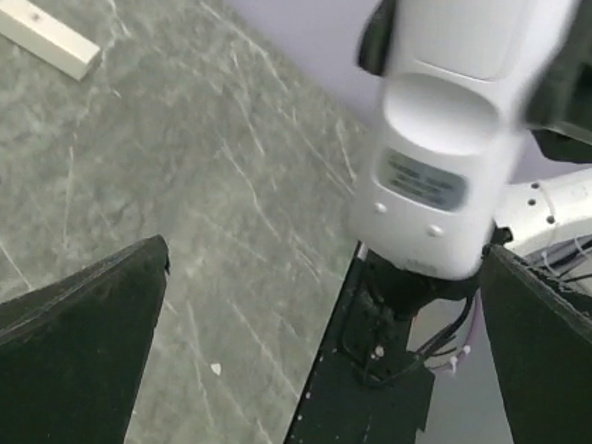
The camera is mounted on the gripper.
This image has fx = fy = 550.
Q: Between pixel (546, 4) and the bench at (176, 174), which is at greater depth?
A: the bench at (176, 174)
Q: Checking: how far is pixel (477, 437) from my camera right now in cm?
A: 54cm
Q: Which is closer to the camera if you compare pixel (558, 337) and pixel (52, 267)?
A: pixel (558, 337)
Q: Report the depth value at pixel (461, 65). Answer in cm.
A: 14cm
